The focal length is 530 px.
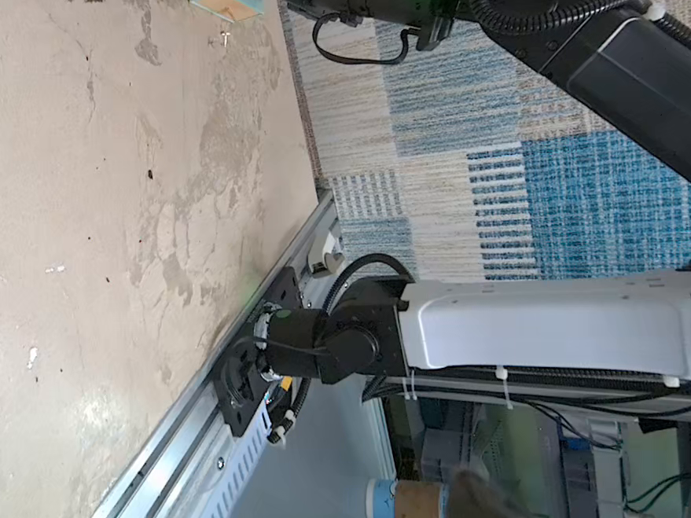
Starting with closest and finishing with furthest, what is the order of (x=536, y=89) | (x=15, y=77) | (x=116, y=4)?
(x=15, y=77)
(x=116, y=4)
(x=536, y=89)

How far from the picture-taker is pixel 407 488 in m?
0.82

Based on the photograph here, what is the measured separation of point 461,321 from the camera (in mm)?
478

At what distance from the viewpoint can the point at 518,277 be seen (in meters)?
0.77

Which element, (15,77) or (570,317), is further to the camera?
(570,317)

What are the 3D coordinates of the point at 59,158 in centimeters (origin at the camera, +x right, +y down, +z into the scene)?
(-17.1, -5.6, 28.4)

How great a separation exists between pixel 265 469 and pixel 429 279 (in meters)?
0.36

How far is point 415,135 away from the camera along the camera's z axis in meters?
0.71

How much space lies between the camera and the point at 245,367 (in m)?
0.48

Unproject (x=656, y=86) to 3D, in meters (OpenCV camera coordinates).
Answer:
(0.184, -0.103, 0.387)

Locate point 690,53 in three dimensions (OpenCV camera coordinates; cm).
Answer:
(19.9, -12.0, 38.1)

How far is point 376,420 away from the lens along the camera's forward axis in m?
0.89

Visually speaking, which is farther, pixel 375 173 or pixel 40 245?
pixel 375 173

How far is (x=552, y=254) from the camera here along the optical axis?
29.28 inches

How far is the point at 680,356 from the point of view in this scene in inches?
17.59

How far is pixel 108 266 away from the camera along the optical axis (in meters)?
0.33

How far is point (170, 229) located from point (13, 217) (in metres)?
0.15

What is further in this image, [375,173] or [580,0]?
[375,173]

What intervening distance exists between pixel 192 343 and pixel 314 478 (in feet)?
0.96

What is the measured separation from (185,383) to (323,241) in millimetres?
306

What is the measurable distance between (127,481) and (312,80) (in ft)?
1.71

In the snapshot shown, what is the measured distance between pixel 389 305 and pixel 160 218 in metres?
0.21

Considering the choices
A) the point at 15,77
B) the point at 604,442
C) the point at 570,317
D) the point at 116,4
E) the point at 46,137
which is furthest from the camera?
the point at 604,442
